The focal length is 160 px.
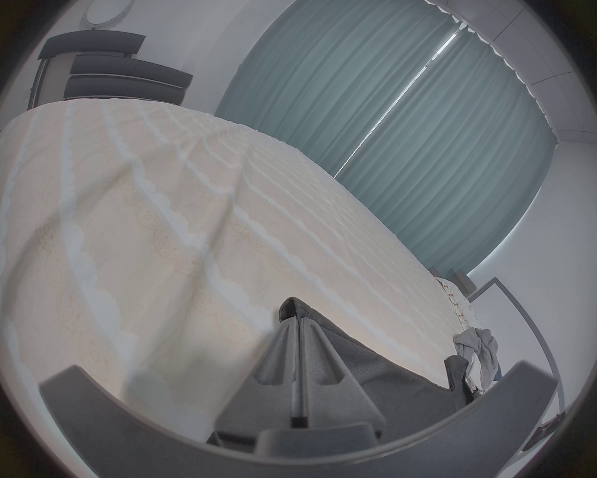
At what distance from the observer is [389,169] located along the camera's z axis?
1.175 metres

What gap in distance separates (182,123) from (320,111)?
1.333m

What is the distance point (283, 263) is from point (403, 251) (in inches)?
33.65

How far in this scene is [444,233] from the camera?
46.35 inches

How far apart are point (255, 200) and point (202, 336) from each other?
0.175 metres

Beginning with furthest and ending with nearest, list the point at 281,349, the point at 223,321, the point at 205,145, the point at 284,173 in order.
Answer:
the point at 284,173
the point at 205,145
the point at 223,321
the point at 281,349

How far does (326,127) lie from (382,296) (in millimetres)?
1443

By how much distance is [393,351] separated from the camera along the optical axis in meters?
0.159

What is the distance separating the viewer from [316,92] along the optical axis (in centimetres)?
111.2

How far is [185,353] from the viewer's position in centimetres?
6.2

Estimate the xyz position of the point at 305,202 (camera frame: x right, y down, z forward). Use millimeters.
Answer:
(15, -74, 327)

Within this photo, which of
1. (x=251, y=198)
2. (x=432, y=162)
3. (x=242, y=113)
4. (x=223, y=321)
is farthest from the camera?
(x=242, y=113)

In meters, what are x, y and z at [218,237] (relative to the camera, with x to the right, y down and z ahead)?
(-0.069, -0.001, 0.131)

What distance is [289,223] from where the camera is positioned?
0.736 feet

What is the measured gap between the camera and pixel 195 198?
0.469 ft

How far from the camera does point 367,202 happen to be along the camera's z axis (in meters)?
1.334

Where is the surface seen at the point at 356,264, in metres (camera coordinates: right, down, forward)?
(0.101, 0.044, 0.266)

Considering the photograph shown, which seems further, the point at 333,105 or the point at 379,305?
the point at 333,105

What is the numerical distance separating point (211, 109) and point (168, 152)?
2.015m

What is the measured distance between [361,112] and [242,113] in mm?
1195

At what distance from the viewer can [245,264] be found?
130 mm

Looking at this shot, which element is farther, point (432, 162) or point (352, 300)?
point (432, 162)

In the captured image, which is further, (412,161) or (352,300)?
(412,161)
